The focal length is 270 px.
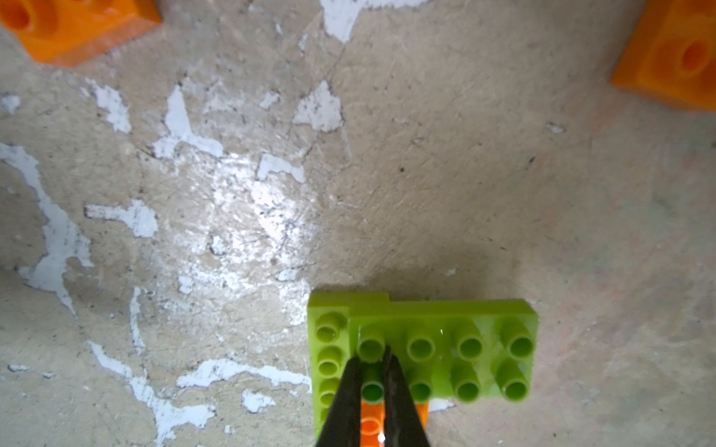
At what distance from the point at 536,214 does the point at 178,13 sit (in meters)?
0.13

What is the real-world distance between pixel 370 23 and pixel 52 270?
5.52 inches

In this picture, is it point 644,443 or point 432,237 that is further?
point 644,443

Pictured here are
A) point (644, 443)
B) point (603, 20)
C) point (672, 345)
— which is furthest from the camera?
point (644, 443)

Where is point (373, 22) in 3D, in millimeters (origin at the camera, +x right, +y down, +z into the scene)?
(5, -55, 79)

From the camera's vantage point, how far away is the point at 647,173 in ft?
0.31

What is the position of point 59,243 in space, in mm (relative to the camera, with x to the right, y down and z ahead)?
(-107, 6, 104)

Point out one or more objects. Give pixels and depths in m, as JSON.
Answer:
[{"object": "lime green brick", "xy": [446, 344], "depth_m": 0.092}]

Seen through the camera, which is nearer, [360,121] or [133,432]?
[360,121]

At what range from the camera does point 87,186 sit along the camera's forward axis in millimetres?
96

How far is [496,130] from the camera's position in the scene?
90 millimetres

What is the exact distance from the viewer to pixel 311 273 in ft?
0.36

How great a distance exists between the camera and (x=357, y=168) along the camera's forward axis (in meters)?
0.09

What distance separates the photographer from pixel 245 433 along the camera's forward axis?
0.475 feet

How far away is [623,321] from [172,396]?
21.0 cm

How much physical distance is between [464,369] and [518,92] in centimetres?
8.7

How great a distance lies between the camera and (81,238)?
103 millimetres

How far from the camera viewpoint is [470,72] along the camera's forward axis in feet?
0.27
